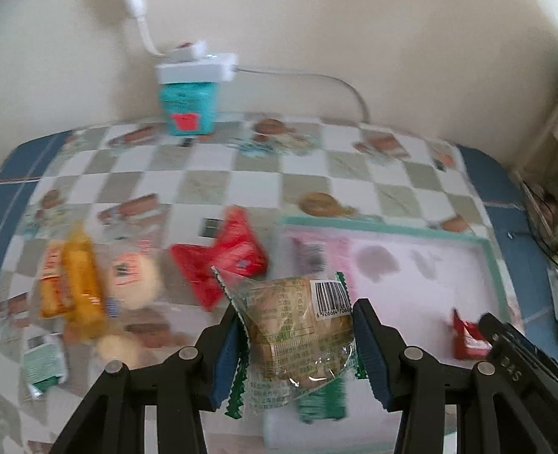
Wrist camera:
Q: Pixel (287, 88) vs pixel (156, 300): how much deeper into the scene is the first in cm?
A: 15.6 centimeters
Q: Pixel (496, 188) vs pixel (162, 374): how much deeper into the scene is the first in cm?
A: 32.5 centimeters
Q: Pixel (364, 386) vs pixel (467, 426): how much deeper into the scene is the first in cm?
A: 15.8 centimeters
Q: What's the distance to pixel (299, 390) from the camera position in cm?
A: 9.3 centimeters
